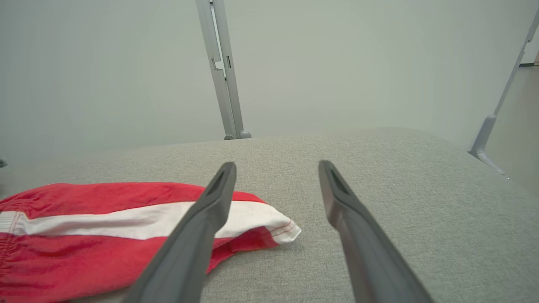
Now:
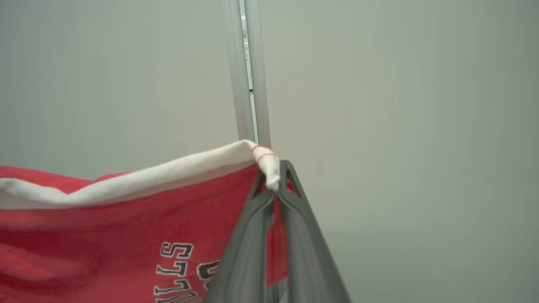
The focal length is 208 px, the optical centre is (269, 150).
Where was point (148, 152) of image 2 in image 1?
[121, 21]
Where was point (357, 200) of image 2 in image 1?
[304, 56]
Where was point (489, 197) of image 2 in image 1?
[401, 47]
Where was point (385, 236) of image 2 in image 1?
[325, 86]
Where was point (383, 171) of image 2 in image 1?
[323, 28]
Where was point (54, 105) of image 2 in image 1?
out of view
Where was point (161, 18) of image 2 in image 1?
out of view
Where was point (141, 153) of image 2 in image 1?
[115, 23]
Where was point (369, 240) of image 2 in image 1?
[314, 90]
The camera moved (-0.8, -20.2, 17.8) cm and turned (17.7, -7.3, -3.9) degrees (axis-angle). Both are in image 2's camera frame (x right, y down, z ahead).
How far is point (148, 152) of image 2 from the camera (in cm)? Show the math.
Match in image 1: (121, 21)
Lens distortion: too large to triangulate
Estimated depth ≈ 54.3 cm
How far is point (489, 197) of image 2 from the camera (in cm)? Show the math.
Match in image 1: (401, 47)
Lens distortion: too large to triangulate
Estimated depth ≈ 46.9 cm
